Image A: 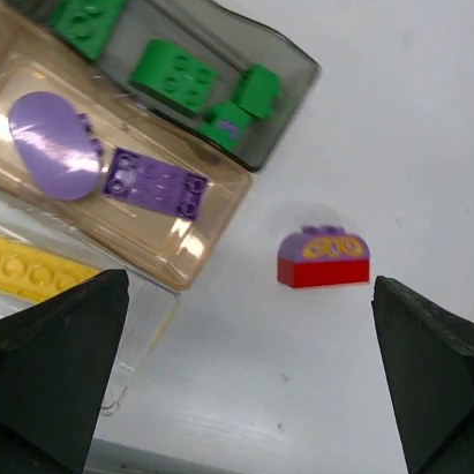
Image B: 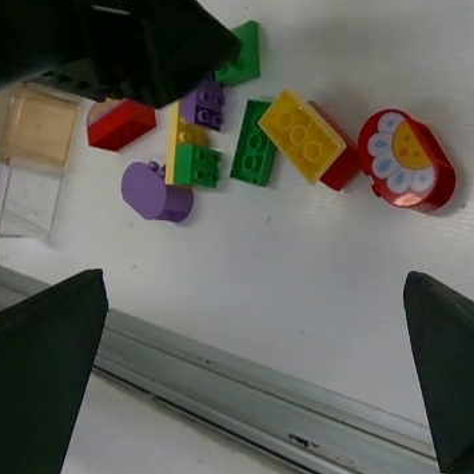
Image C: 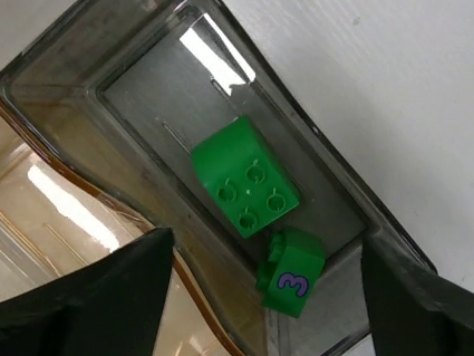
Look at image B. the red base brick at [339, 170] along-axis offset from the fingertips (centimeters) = 16
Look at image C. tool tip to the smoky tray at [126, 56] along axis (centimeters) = 10
